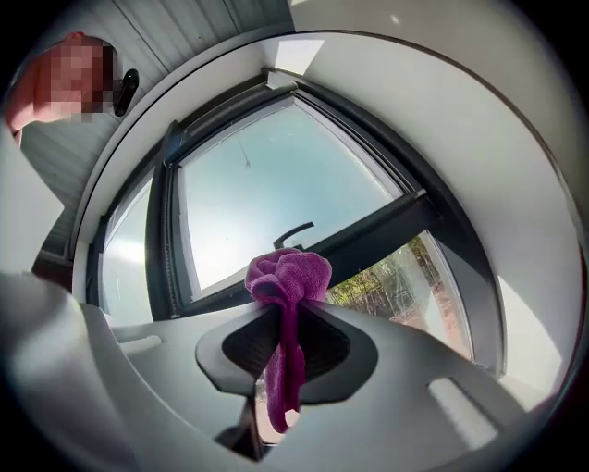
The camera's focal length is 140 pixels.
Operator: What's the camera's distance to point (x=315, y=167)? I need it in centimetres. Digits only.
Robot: 45.2
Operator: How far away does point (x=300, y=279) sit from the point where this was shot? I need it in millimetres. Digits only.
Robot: 109
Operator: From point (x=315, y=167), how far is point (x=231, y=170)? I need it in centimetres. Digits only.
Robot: 34.7
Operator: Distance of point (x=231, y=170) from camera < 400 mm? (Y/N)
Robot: N.
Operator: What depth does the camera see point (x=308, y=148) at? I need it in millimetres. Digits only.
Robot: 479
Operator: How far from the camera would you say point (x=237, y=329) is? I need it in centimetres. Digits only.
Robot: 6.2
